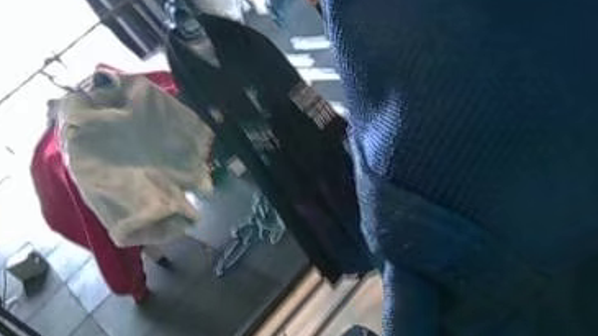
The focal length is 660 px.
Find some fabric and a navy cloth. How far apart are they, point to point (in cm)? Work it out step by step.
Fabric: at (136, 146), depth ≈ 111.1 cm
Navy cloth: at (562, 125), depth ≈ 9.5 cm
Offset across the image ≈ 41.7 cm
Depth offset = 111.1 - 9.5 = 101.6 cm
Straight-line distance = √(offset across the image² + depth offset²) = √(41.7² + 101.6²) = 109.8 cm
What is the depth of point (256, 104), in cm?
116.9
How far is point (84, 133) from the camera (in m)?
1.04
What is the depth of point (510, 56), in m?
0.10
